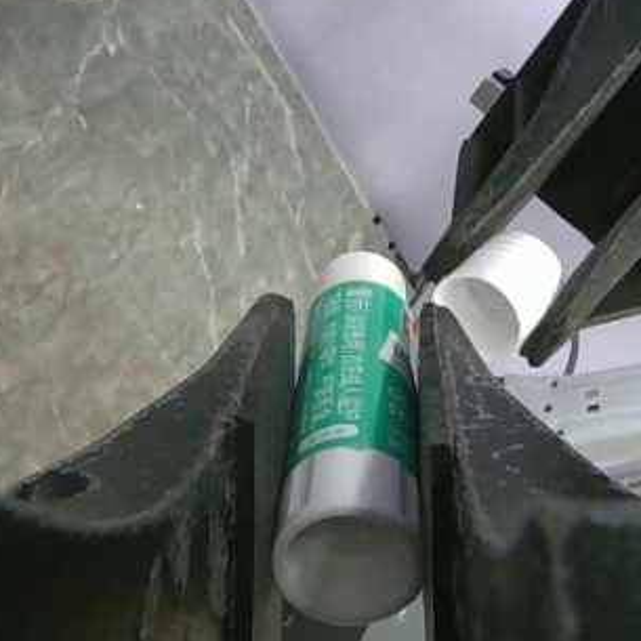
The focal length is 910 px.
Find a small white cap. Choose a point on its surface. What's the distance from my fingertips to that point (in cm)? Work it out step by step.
Where the fingertips would meet: at (366, 320), depth ≈ 14.9 cm
Small white cap: at (501, 286), depth ≈ 17.3 cm
Ahead = object depth - fingertip depth = 17.3 - 14.9 = 2.4 cm
Right of the fingertips ≈ 2.5 cm
Down from the fingertips ≈ -0.4 cm
Straight-line distance = sqrt(ahead^2 + right^2 + down^2) = sqrt(2.4^2 + 2.5^2 + (-0.4)^2) = 3.5 cm
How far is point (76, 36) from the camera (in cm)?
63.4
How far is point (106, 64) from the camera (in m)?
0.65
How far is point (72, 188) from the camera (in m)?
0.58
